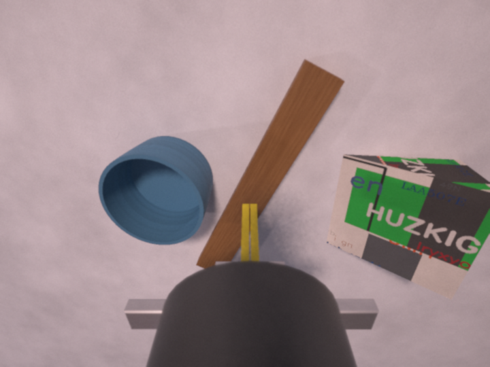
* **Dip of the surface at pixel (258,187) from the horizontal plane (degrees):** 0 deg
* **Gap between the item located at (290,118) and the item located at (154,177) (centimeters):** 1.5 cm
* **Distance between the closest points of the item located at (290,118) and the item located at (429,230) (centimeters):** 2.8 cm
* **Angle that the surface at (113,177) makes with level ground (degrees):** 87 deg
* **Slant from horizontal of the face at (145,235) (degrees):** 87 deg
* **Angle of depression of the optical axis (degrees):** 59 deg
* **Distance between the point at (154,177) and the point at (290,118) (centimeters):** 10.8 cm
